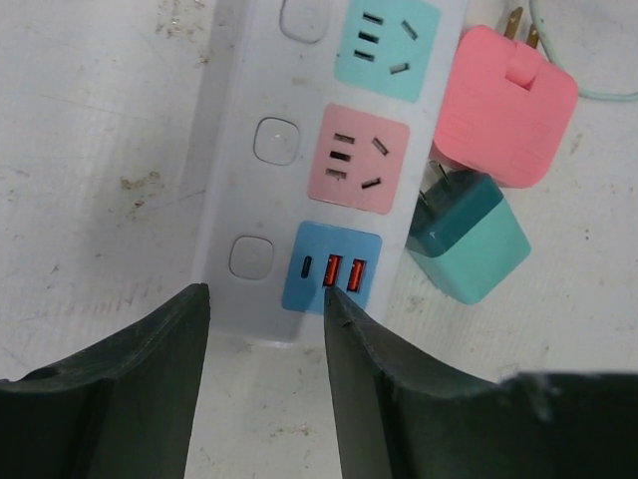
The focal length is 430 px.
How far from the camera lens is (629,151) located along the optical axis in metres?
0.236

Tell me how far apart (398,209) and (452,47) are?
61 millimetres

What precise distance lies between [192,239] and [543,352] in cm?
19.8

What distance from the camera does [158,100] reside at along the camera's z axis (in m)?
0.161

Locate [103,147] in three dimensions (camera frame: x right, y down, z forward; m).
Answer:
(-0.082, -0.035, 0.157)

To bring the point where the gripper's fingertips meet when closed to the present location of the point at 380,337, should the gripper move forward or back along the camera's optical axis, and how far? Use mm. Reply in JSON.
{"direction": "back", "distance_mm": 51}

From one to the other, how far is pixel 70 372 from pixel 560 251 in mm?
236

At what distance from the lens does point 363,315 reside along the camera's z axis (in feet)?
0.366

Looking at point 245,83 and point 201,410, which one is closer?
point 245,83

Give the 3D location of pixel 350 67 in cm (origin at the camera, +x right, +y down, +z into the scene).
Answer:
(1.0, -5.9, 15.1)

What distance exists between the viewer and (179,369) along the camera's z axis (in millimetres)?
103

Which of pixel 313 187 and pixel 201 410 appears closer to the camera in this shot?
pixel 313 187

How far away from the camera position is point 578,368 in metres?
0.255

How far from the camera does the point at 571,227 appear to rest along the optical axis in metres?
0.234

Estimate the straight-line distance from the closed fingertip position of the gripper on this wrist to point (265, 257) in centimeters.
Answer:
1.3

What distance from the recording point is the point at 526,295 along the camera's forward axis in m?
0.234

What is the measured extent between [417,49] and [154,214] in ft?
0.381

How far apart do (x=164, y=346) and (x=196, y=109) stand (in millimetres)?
107

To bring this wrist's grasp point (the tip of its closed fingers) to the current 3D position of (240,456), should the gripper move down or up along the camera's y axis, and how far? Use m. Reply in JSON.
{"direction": "down", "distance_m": 0.084}

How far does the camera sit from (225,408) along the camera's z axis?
193 millimetres

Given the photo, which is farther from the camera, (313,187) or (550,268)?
(550,268)

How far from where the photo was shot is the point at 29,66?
0.145 m

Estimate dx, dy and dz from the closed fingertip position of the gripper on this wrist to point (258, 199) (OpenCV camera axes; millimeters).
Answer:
(-3, -33, 1)

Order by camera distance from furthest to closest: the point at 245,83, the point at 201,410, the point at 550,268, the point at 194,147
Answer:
the point at 550,268 > the point at 201,410 > the point at 194,147 > the point at 245,83

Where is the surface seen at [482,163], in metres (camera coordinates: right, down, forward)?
(0.069, -0.032, 0.190)

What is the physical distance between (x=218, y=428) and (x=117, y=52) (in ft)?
0.537

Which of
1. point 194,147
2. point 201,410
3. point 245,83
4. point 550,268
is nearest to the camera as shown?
point 245,83
